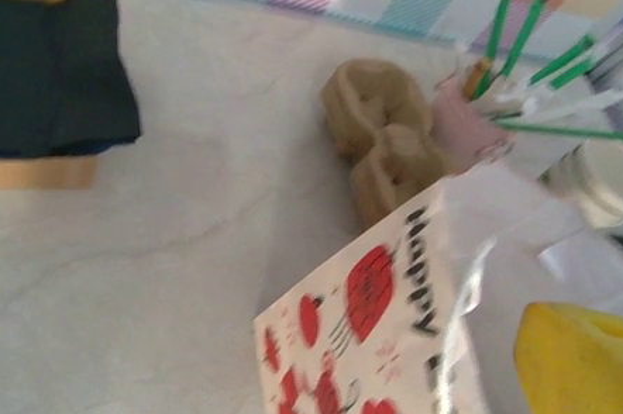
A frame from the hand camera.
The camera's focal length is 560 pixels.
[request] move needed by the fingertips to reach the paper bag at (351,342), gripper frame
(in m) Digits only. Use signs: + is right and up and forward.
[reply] [+0.067, -0.190, +0.172]
